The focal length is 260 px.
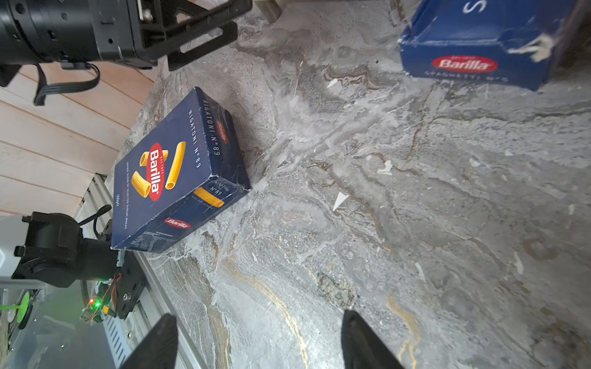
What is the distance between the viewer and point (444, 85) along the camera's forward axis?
0.799ft

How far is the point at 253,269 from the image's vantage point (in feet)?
0.926

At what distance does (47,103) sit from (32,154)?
0.116 m

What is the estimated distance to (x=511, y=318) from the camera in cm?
18.3

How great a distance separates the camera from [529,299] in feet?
0.597

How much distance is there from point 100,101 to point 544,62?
29.28 inches

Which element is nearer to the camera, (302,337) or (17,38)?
(17,38)

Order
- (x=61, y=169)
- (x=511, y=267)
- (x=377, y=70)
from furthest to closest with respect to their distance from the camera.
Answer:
(x=61, y=169) > (x=377, y=70) > (x=511, y=267)

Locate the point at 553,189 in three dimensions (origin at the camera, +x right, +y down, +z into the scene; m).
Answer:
(0.161, 0.003, 0.192)

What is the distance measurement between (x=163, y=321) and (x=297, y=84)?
0.992ft

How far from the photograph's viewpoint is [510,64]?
0.141 metres

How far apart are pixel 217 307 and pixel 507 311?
0.833ft

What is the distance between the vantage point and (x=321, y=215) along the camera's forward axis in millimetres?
262

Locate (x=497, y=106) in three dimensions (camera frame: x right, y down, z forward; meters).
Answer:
(0.150, -0.055, 0.220)

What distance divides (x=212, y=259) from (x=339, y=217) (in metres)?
0.170

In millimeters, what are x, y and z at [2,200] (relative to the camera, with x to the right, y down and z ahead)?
(-667, 34, 486)

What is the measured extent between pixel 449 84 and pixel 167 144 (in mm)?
308

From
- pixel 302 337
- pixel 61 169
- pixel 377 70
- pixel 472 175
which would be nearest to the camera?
pixel 472 175

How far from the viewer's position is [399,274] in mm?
216

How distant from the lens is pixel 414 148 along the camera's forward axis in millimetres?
240

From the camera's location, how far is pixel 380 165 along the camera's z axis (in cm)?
25.0

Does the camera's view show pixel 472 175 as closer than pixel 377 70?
Yes

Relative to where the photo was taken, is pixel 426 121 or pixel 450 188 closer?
pixel 450 188
